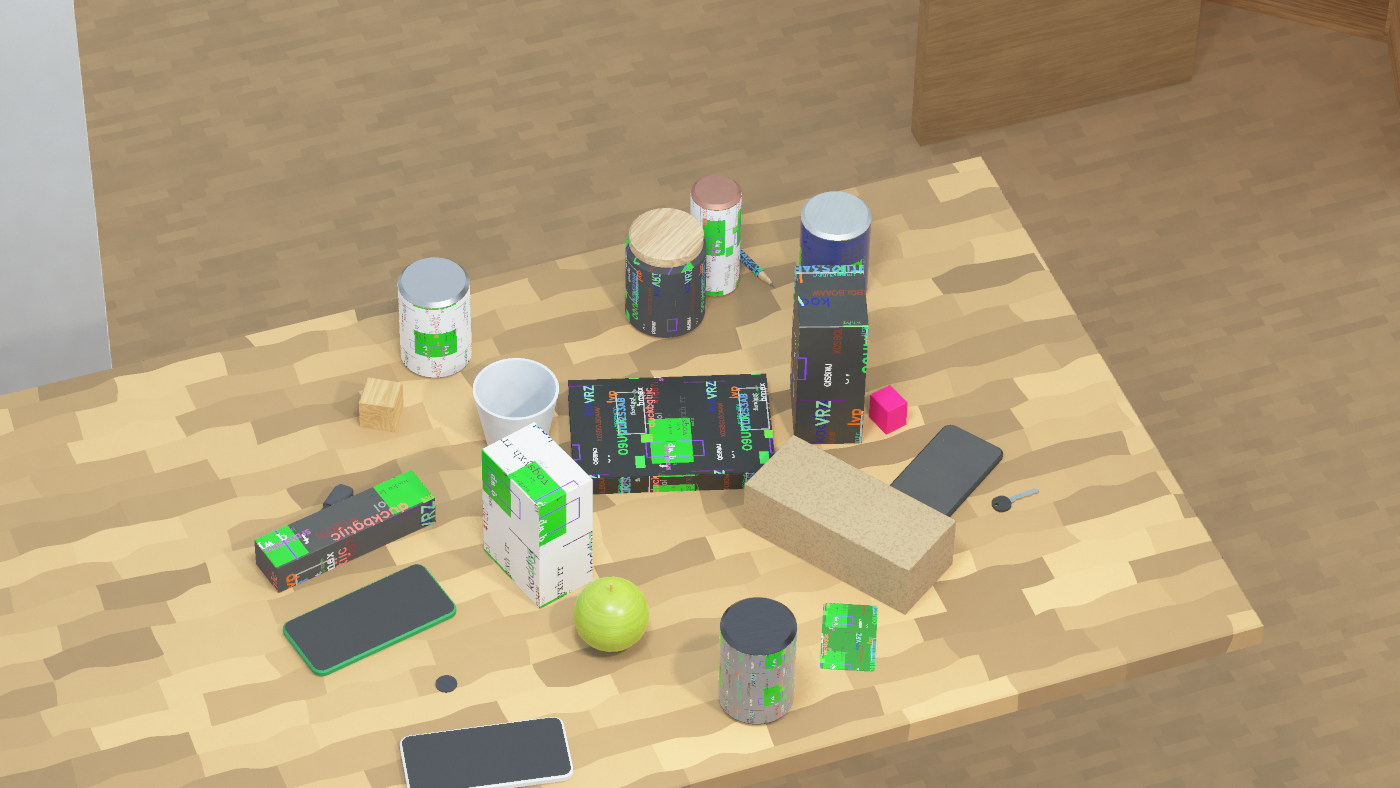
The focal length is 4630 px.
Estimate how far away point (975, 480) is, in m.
4.70
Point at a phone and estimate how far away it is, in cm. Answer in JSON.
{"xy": [948, 469], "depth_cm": 471.2}
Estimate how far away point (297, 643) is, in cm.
453.4
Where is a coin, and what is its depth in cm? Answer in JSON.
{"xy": [446, 683], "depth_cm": 450.9}
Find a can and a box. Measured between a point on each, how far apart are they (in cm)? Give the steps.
Can: pixel (757, 660), depth ≈ 440.9 cm
Box: pixel (849, 524), depth ≈ 457.8 cm
Gap in the image plane ≈ 15.6 cm
Depth gap = 457.8 - 440.9 = 16.9 cm
Total distance = √(gap in the image plane² + depth gap²) = √(15.6² + 16.9²) = 23.0 cm
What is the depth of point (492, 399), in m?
4.73
